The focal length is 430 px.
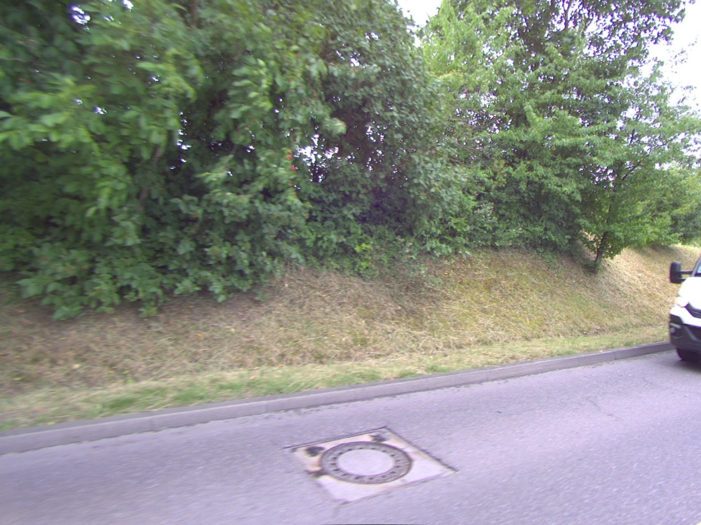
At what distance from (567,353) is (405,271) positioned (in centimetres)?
335

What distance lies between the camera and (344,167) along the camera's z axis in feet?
25.0

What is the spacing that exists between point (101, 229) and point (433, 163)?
16.8ft

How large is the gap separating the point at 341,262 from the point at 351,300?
96cm

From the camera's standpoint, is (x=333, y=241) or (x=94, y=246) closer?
(x=94, y=246)

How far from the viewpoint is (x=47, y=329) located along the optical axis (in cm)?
525

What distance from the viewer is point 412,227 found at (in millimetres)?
8600

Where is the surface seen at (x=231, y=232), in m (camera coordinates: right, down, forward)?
(-1.74, -0.42, 6.52)

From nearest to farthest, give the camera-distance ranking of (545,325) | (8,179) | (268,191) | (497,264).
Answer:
1. (8,179)
2. (268,191)
3. (545,325)
4. (497,264)

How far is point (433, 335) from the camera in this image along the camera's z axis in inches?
291

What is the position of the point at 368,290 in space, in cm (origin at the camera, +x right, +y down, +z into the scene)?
(34, 49, 780)

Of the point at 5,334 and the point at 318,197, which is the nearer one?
the point at 5,334

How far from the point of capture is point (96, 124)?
4.14m

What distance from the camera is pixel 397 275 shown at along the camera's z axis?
8.44m

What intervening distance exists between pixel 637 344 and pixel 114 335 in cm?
838

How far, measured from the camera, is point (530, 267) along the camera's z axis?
10463 millimetres

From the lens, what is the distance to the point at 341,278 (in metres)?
7.82

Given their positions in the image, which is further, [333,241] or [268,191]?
[268,191]

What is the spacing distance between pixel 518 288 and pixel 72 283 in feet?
27.2

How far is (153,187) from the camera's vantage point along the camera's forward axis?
5854mm

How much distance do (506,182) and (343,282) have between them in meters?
5.24

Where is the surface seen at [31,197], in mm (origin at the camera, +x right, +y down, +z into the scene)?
(-3572, -702, 5075)

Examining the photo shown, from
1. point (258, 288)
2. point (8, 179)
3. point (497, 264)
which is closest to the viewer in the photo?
point (8, 179)
